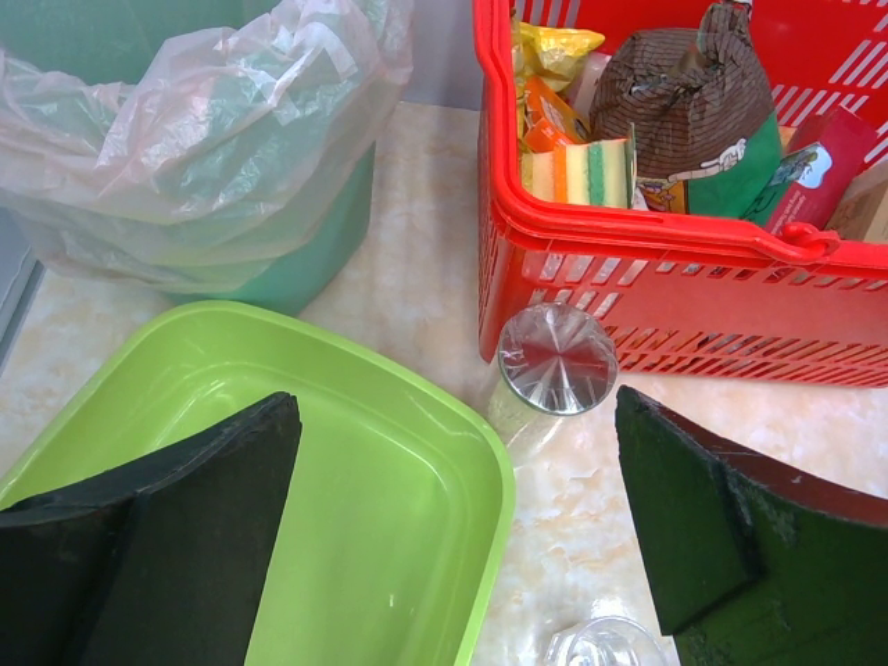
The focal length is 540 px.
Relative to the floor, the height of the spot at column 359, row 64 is twenty-five centimetres.
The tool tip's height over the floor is twenty-eight centimetres.
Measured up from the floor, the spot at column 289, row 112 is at twenty-five centimetres.
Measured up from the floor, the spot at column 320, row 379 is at three centimetres.
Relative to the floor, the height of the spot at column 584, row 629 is zero centimetres.
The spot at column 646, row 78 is seventeen centimetres above the floor.
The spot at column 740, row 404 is zero centimetres above the floor.
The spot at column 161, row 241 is twenty centimetres above the floor.
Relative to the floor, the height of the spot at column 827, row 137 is thirteen centimetres.
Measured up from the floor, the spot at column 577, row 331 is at fifteen centimetres.
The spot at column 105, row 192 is twenty-five centimetres above the floor.
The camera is forty-two centimetres above the floor.
